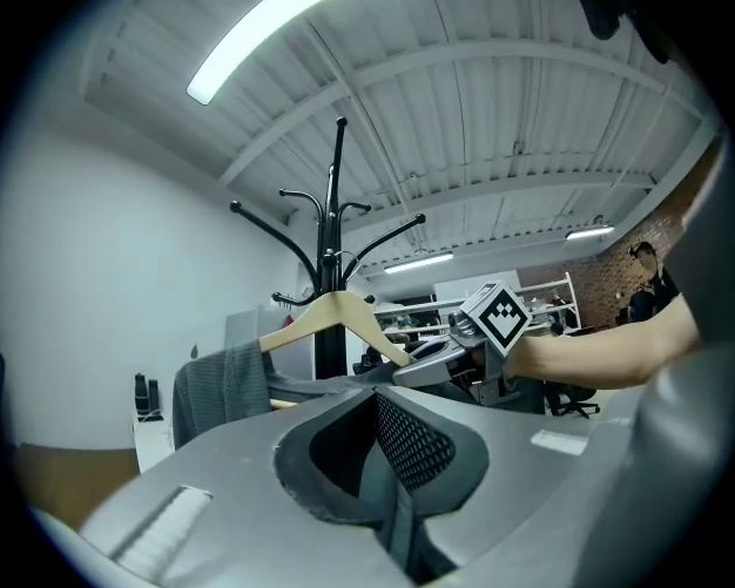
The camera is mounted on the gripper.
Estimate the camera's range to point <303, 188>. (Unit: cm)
Roughly 173.6 cm.
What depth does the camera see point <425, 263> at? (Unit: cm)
It's 274.5 cm away.
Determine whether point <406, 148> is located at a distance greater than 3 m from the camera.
No
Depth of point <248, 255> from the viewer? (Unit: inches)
It's roughly 58.7 in from the lens.
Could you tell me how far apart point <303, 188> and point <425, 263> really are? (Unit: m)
They're about 2.041 m apart.
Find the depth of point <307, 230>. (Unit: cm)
Point <307, 230> sits about 211.6 cm away.
